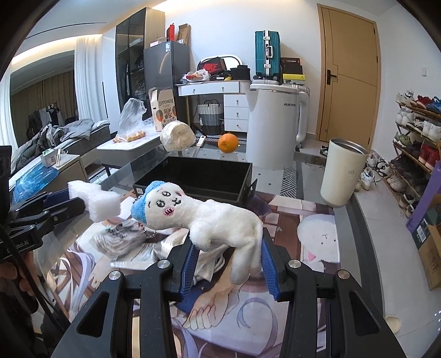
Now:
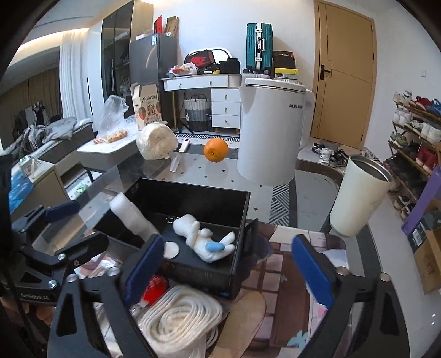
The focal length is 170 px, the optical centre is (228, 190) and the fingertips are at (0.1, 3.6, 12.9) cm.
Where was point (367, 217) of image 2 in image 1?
[350, 186]
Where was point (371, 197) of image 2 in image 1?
[349, 167]
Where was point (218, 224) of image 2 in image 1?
[227, 192]
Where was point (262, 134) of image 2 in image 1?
[264, 128]
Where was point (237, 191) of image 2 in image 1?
[242, 162]
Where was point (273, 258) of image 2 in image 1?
[271, 215]
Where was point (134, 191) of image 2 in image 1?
[164, 165]
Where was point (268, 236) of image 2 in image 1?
[267, 201]
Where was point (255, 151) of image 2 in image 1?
[259, 143]
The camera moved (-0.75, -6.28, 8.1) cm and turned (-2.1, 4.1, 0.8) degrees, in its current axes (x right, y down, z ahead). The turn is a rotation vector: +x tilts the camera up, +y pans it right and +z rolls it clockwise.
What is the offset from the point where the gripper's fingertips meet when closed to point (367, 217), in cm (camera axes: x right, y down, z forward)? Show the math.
In image 1: (350, 186)
Lens distortion: too large to triangulate
Estimated depth ≈ 19.9 cm
Right of the camera ≈ 22.1 cm
Down from the camera ≈ 4.2 cm
Offset = (right, down, depth) - fingertips = (22.1, 4.2, 19.9) - (0.1, 3.6, 12.9) = (22.0, 0.6, 7.0) cm
If I closed now, would that point be between the fingertips? no
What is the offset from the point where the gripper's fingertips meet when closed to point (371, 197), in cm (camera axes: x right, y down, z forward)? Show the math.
In image 1: (349, 167)
Lens distortion: too large to triangulate
Estimated depth ≈ 17.7 cm
Right of the camera ≈ 20.2 cm
Down from the camera ≈ 1.0 cm
Offset = (right, down, depth) - fingertips = (20.2, 1.0, 17.7) - (0.1, 3.6, 12.9) = (20.1, -2.6, 4.8) cm
If I closed now, would that point be between the fingertips? no
